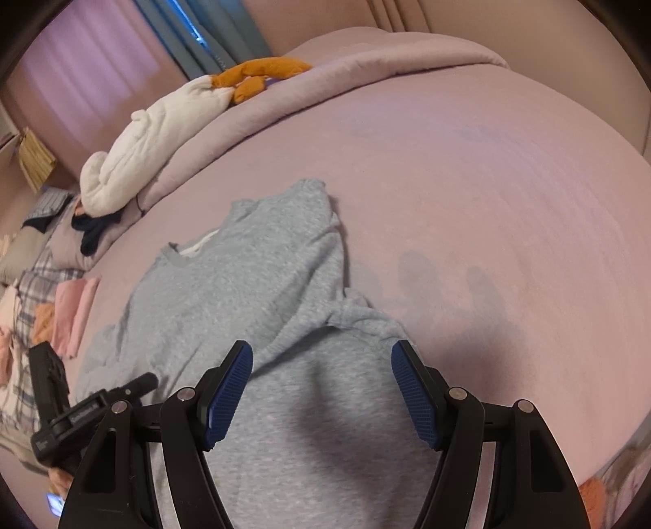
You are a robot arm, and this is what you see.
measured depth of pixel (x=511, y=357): 5.0 in
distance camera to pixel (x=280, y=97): 17.1 in
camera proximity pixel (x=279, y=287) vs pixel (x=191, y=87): Pixel (x=279, y=287)
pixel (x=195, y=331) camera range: 9.6 in
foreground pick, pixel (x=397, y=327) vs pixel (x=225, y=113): Pixel (x=397, y=327)
